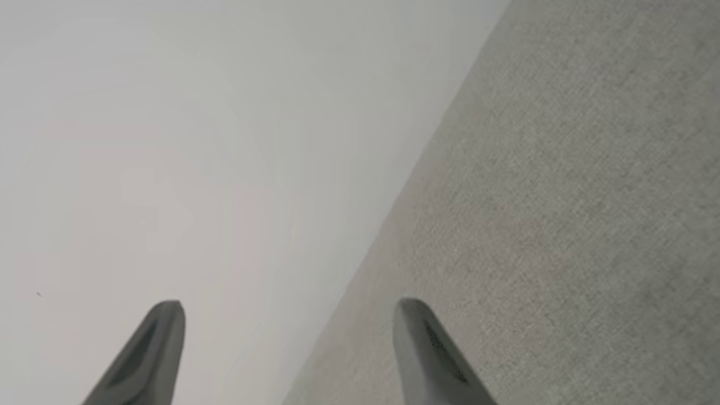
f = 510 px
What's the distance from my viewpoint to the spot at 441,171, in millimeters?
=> 361 mm
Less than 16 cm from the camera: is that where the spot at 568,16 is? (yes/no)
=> no
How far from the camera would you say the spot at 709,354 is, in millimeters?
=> 167 mm
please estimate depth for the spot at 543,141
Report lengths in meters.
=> 0.262 m
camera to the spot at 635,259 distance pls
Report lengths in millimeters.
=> 196 mm
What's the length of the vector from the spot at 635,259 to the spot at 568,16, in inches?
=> 5.5 in
